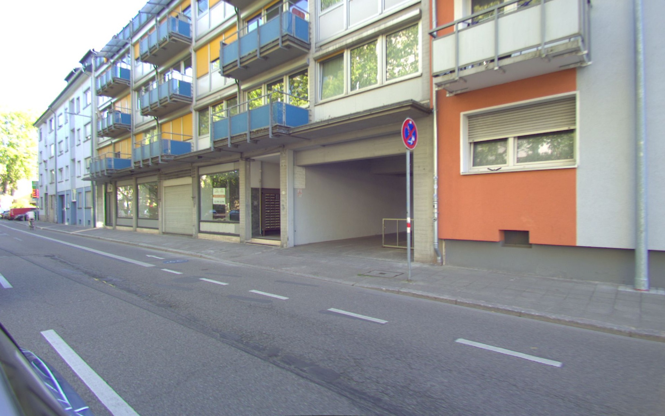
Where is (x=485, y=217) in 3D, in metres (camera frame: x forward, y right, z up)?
(7.38, 3.38, -0.21)

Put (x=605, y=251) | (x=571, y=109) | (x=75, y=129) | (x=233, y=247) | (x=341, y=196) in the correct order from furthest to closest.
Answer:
(x=75, y=129) > (x=341, y=196) > (x=233, y=247) > (x=571, y=109) > (x=605, y=251)

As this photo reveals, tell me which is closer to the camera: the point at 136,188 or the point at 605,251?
the point at 605,251

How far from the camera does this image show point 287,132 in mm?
10433

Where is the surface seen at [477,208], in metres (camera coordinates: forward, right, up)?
(7.51, 3.27, -0.04)

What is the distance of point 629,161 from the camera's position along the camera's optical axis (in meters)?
5.85

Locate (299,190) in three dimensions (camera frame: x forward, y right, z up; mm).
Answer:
(12575, -1019, 560)

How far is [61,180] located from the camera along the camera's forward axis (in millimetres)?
37553

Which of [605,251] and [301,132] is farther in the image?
[301,132]

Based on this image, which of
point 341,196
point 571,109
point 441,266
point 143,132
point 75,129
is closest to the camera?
point 571,109

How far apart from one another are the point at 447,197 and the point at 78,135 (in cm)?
3529

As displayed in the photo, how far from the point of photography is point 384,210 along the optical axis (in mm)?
16744

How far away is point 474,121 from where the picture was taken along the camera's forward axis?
25.8ft

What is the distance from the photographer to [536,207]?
22.2ft

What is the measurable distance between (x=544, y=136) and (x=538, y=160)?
0.49m

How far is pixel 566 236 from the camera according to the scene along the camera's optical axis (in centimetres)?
643

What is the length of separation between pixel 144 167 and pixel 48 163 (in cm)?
3353

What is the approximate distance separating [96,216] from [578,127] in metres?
31.2

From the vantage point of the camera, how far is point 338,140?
412 inches

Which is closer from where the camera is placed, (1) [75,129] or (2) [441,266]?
(2) [441,266]

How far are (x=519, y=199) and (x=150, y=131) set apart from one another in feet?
65.3

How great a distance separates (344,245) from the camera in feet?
40.4

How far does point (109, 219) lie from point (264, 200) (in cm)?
1754
